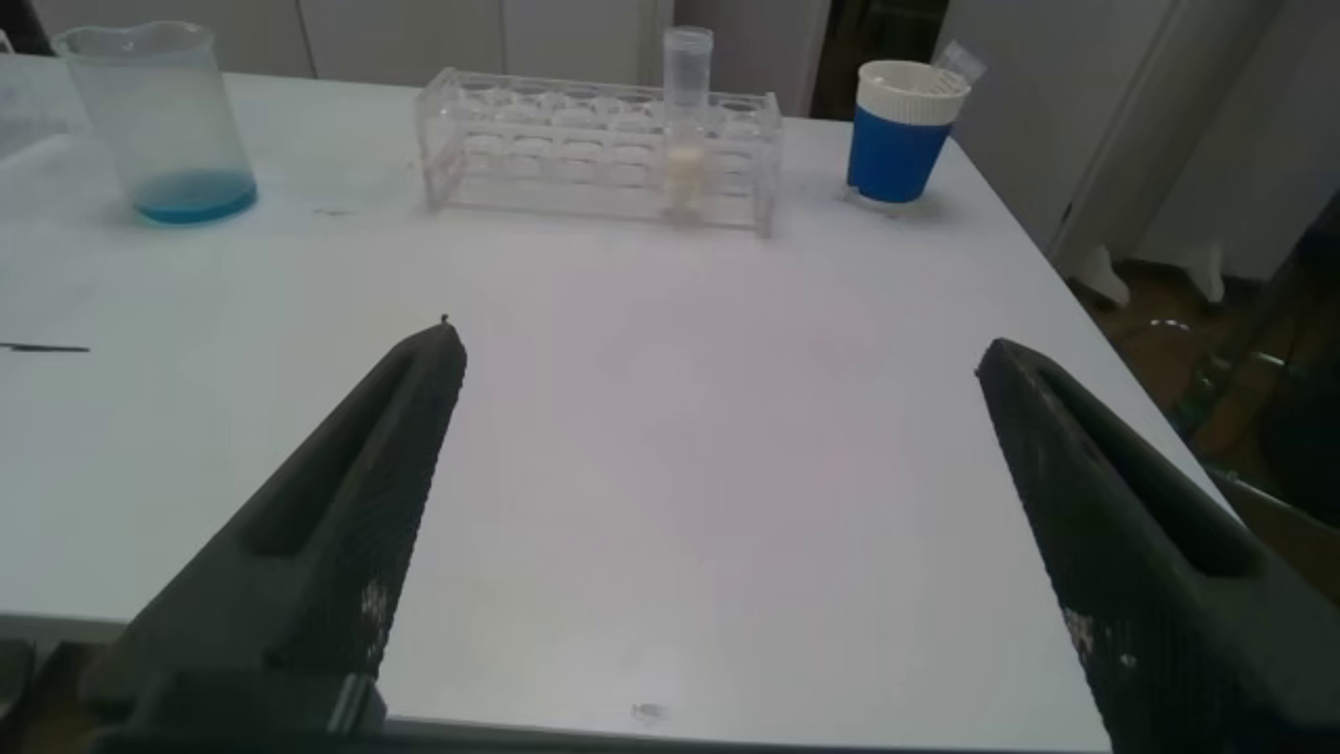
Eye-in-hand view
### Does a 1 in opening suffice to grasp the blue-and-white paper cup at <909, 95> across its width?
No

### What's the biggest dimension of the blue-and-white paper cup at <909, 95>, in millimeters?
close to 100 mm

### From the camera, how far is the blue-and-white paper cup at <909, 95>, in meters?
0.453 m or so.

